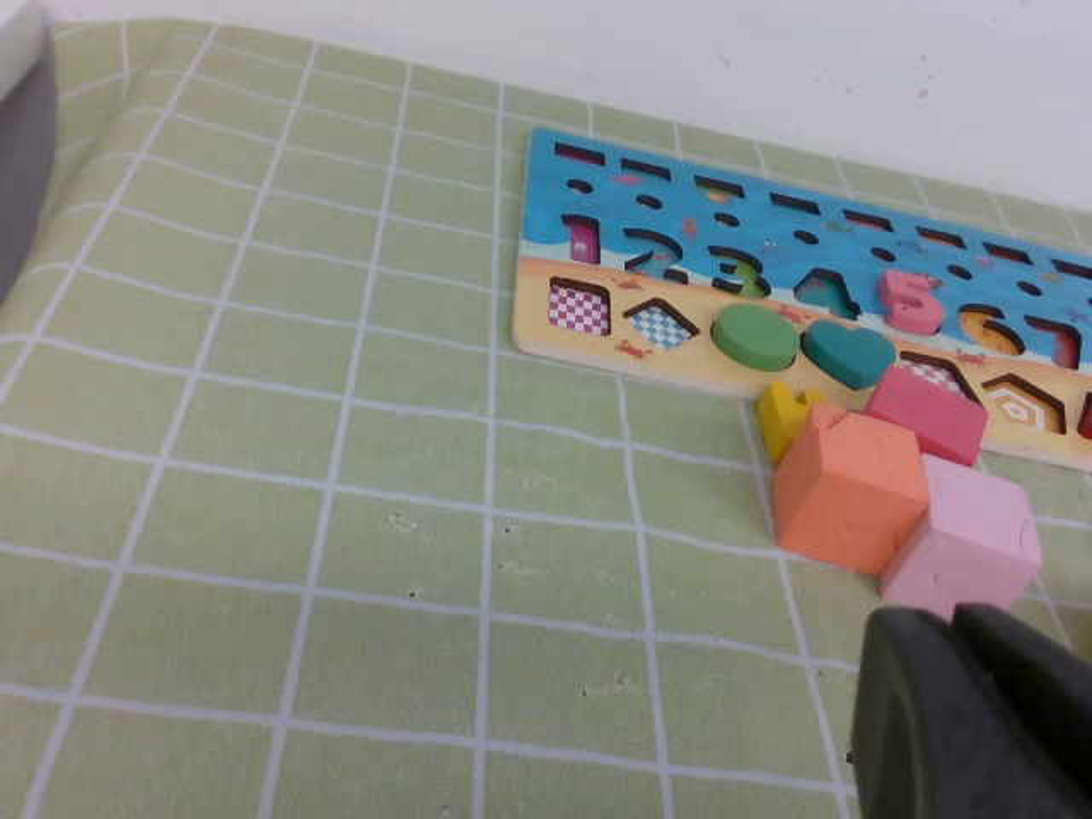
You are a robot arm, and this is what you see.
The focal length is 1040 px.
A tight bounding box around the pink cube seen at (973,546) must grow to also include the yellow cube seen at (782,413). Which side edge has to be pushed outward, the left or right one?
Left.

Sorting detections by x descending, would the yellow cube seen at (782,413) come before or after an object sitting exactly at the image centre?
Before.

